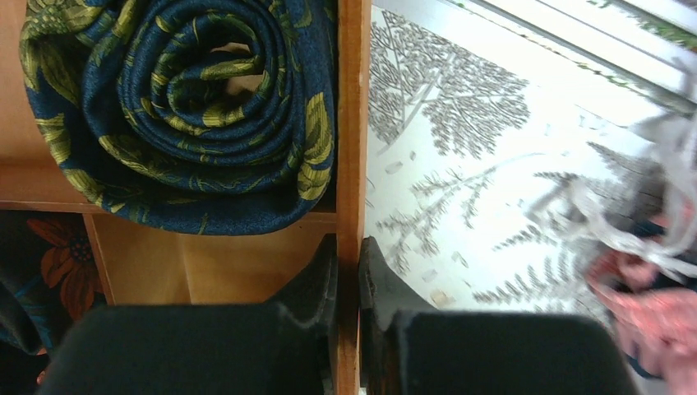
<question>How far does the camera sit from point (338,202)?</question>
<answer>108 millimeters</answer>
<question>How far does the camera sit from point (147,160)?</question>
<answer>108 millimeters</answer>
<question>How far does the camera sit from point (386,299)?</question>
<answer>82 millimeters</answer>
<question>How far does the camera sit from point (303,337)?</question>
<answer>43 millimeters</answer>
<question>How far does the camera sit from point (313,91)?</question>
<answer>93 millimeters</answer>
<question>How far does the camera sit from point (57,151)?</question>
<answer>103 millimeters</answer>
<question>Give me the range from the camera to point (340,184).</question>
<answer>105 millimeters</answer>
